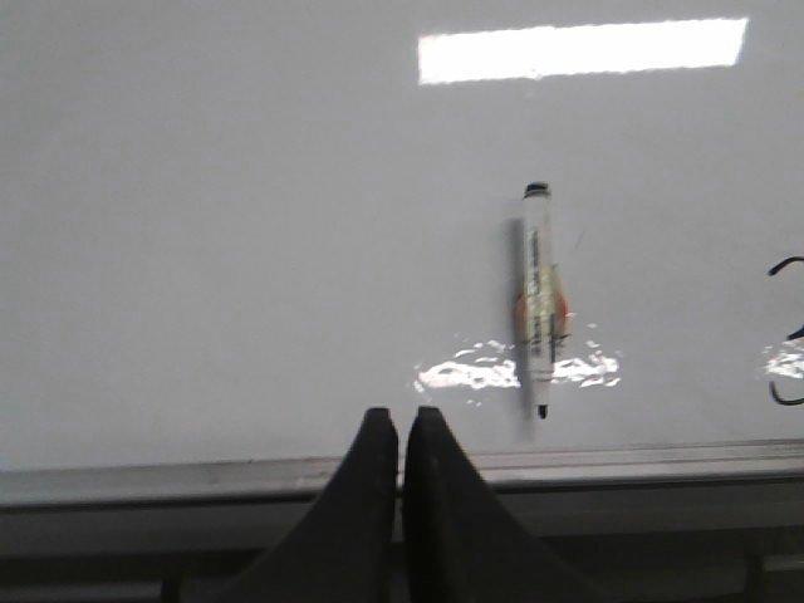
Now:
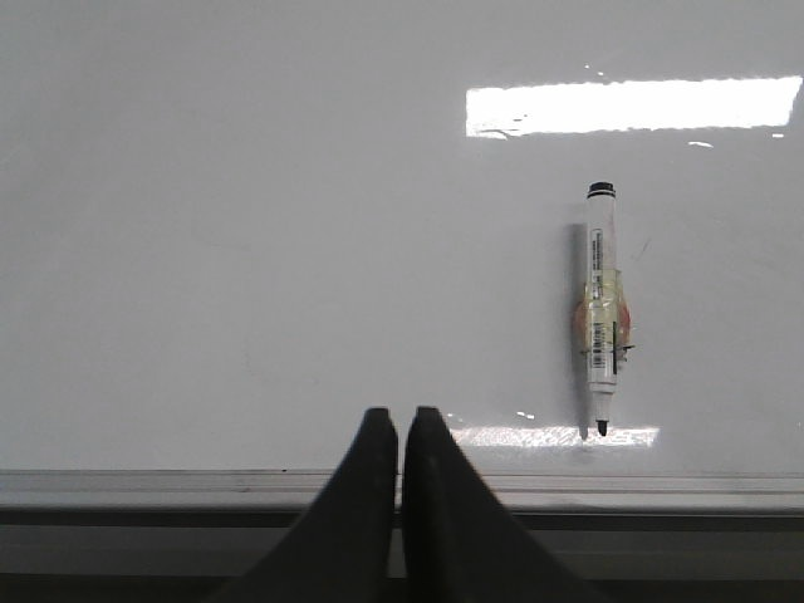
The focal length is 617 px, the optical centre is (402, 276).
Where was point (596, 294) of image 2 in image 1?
[534, 289]
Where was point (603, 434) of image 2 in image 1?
[543, 417]
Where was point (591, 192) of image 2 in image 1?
[527, 192]
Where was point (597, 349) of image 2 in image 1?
[536, 341]
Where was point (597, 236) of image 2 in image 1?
[534, 235]
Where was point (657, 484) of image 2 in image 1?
[592, 458]
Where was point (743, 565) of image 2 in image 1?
[671, 523]
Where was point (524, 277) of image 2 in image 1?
[470, 271]
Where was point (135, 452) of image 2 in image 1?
[109, 455]
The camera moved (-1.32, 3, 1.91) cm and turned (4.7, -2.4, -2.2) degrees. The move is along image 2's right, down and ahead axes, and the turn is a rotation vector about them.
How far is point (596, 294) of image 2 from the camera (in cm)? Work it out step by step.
In image 1: (534, 289)
Lens distortion: small
Corrected for the turn = (534, 289) rotated by (-4.7, 2.4, 2.2) degrees = (561, 346)
Parallax in y = 346 − 294 = 52 px
Pixels from centre = 346 − 276 = 70 px
Depth = (focal length × move down − pixels from centre × move ahead) ÷ parallax = (617 × 3 − 70 × 1.91) ÷ 52 = (1851 − 133.7) ÷ 52 = 1717.3 ÷ 52 = 33.0 cm
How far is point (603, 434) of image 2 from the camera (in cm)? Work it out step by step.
In image 1: (543, 417)
Lens distortion: small
Corrected for the turn = (543, 417) rotated by (-4.7, 2.4, 2.2) degrees = (567, 479)
Parallax in y = 479 − 434 = 45 px
Pixels from centre = 479 − 276 = 203 px
Depth = (focal length × move down − pixels from centre × move ahead) ÷ parallax = (617 × 3 − 203 × 1.91) ÷ 45 = (1851 − 387.73) ÷ 45 = 1463.27 ÷ 45 = 32.5 cm
